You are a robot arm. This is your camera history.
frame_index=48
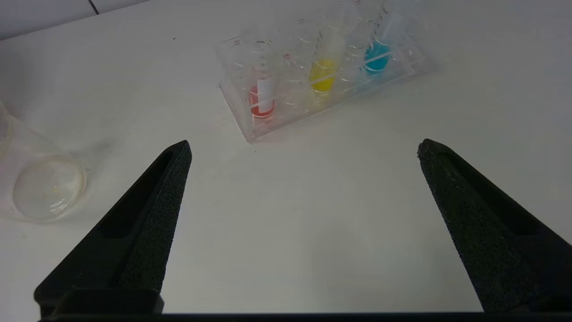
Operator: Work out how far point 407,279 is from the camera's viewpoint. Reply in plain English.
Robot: About 28.6cm.
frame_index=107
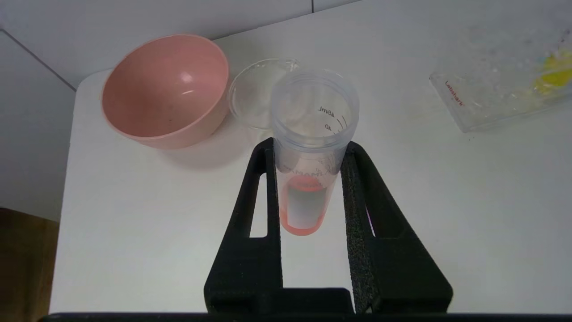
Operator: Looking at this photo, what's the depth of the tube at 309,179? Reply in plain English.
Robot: Approximately 11.8cm.
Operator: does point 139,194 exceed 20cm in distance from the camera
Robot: yes
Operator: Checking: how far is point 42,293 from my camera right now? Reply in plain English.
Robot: 107.3cm, roughly.
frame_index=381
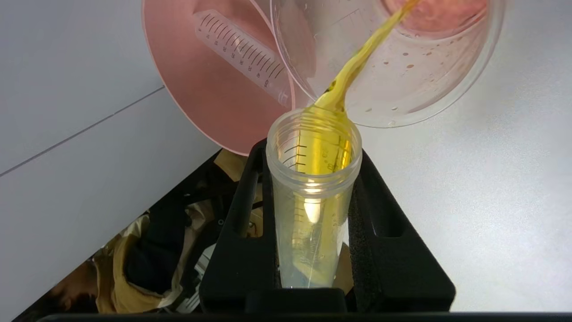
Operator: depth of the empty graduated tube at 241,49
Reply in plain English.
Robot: The camera is 22.5cm from the empty graduated tube at 241,49.
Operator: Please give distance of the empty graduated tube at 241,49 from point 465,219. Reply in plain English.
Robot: It's about 24.0cm.
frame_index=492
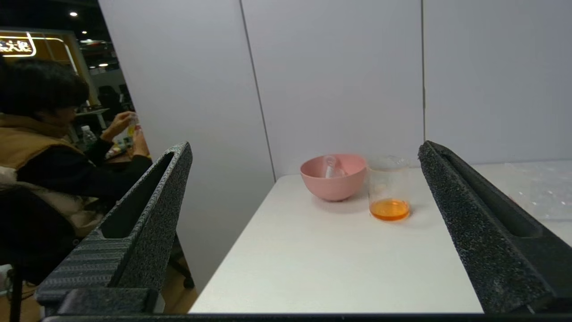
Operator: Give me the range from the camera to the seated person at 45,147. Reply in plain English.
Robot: 88.5cm or so.
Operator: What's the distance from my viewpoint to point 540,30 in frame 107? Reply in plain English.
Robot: Roughly 37.9cm from the viewpoint.
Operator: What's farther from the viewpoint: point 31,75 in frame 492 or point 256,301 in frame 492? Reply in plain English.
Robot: I think point 31,75 in frame 492.
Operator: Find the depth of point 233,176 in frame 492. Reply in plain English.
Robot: Its depth is about 89.2cm.
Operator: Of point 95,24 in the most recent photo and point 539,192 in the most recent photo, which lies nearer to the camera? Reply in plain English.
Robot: Closer: point 539,192 in the most recent photo
